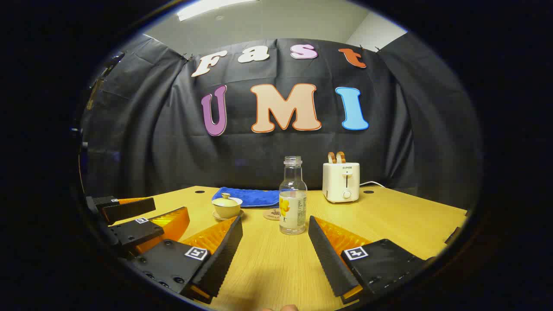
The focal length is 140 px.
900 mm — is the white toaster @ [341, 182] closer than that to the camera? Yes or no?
yes

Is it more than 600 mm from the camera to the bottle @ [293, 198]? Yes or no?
no

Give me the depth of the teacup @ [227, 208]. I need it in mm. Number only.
325

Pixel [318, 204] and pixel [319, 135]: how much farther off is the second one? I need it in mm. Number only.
175

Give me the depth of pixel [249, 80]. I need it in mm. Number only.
688

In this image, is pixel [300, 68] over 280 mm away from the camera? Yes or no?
yes

